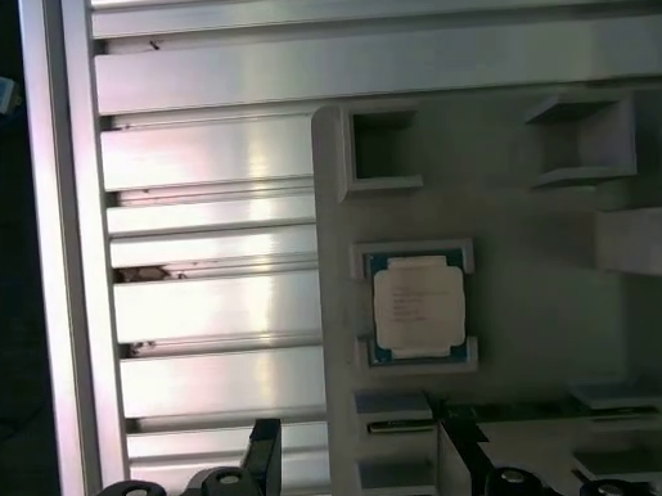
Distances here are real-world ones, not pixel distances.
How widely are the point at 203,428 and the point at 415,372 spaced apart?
0.380 ft

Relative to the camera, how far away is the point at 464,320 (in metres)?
0.245

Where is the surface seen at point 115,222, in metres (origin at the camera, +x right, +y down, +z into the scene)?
(-0.112, -0.013, 0.264)

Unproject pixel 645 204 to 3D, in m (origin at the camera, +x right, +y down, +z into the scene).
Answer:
(0.161, -0.022, 0.258)

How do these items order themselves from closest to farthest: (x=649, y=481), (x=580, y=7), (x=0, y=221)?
(x=649, y=481) < (x=580, y=7) < (x=0, y=221)

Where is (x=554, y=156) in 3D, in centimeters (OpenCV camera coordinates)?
(11.3, -4.6, 25.6)

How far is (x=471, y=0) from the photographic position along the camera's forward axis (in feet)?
0.855

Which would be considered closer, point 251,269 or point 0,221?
point 251,269

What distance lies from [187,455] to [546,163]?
9.46 inches

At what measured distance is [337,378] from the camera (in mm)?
259

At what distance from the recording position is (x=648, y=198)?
0.258 metres

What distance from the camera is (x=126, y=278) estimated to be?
26.8 centimetres

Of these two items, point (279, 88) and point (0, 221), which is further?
point (0, 221)

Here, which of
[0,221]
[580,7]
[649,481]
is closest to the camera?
[649,481]

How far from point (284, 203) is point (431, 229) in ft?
0.249

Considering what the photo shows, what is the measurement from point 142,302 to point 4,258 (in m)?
1.016

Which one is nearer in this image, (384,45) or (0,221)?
(384,45)

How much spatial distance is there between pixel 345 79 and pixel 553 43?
0.109 metres

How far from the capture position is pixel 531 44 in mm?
260

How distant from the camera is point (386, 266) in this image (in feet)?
0.807

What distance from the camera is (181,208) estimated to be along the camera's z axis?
0.264 metres

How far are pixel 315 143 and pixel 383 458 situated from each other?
16.4cm

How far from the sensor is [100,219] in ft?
0.864
